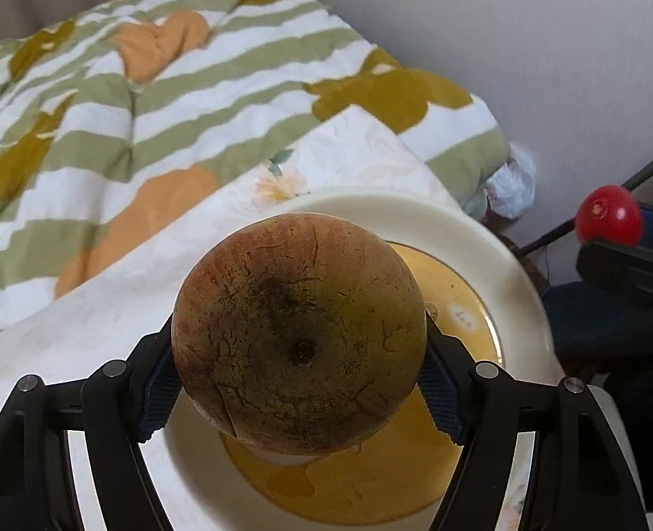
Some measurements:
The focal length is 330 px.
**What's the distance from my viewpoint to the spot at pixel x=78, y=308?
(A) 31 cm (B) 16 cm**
B

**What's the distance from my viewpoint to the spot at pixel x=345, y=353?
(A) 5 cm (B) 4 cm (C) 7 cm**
C

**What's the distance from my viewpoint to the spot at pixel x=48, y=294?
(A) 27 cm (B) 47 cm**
A

